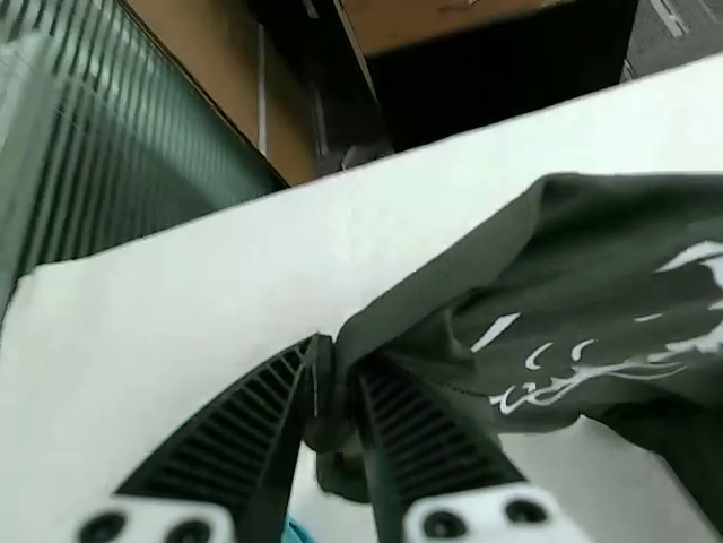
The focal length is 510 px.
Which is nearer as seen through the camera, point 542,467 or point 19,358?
point 542,467

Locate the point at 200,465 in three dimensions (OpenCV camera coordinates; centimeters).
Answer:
(-2.4, 3.3, 8.4)

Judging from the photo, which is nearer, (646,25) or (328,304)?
(328,304)

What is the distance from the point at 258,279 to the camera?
17.15 inches

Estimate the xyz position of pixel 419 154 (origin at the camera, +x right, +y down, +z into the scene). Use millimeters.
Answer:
(60, -95, 441)

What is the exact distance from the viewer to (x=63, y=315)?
0.477 m

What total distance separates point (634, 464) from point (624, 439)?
0.048ft

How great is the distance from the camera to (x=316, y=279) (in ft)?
1.381

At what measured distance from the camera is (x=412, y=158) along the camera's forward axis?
0.441 meters

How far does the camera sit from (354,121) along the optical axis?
1.376m

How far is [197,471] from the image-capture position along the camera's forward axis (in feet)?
0.269

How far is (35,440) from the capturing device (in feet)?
1.418

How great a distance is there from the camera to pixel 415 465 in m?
0.085

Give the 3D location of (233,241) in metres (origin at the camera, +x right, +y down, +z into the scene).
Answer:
(-0.104, -0.021, 0.458)

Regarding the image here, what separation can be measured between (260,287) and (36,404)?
0.221 m

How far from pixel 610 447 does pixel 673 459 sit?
0.111ft

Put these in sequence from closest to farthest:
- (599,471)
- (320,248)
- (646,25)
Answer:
1. (599,471)
2. (320,248)
3. (646,25)

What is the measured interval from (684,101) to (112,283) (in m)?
0.502

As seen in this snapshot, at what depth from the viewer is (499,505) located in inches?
2.87

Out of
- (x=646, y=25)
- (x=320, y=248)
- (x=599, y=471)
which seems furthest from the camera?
(x=646, y=25)

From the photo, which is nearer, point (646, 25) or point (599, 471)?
point (599, 471)

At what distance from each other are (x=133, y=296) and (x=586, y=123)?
1.346ft
